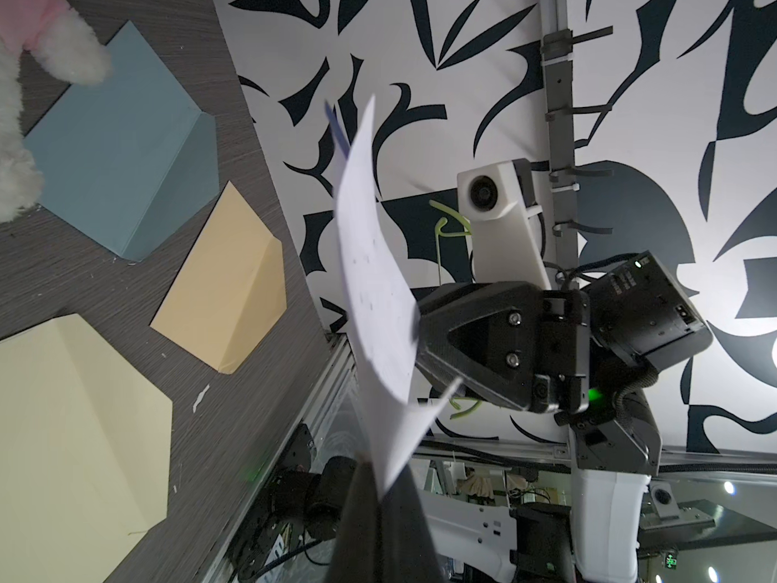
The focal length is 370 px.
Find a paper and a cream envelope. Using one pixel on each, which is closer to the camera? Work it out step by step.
Paper: pixel (224, 304), depth ≈ 49.6 cm
Cream envelope: pixel (20, 440), depth ≈ 28.7 cm
Depths: 28.7 < 49.6
Answer: cream envelope
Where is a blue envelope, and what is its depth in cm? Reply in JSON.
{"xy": [120, 144], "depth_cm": 38.1}
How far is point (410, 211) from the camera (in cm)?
63.5
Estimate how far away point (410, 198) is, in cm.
62.5
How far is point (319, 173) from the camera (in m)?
0.66
